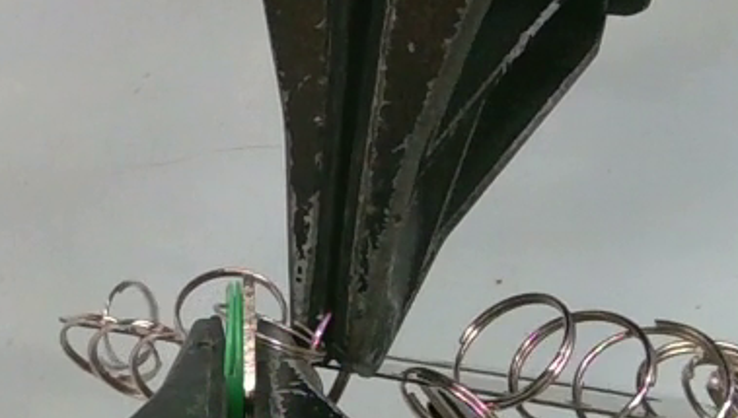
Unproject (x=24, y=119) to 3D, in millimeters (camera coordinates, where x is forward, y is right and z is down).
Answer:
(560, -241, -63)

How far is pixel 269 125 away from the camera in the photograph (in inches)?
19.10

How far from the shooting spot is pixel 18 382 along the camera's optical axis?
0.482 meters

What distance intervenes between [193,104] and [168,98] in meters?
0.021

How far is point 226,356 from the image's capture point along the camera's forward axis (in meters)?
0.118

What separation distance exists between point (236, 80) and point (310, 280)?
39.0 cm

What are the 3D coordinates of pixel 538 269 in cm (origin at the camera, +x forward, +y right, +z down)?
(40.3, 7.7, 2.8)

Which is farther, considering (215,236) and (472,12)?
(215,236)

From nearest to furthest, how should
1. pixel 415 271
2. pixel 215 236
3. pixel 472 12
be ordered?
pixel 472 12, pixel 415 271, pixel 215 236

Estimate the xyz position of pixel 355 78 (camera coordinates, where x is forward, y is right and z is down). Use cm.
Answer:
(12.2, -0.2, -1.9)

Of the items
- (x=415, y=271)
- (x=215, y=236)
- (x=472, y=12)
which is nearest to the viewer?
(x=472, y=12)

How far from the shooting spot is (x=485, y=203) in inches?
16.64

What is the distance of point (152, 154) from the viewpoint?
0.509m

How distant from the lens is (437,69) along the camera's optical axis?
0.116 meters

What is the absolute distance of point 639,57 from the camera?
16.69 inches

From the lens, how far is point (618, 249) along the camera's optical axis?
39.4 cm

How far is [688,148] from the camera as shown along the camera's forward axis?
1.315 feet

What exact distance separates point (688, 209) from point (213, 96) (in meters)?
0.272

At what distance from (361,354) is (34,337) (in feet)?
1.352

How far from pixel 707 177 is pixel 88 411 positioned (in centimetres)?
34.0

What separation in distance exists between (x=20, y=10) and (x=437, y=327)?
407 millimetres

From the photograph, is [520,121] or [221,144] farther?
[221,144]
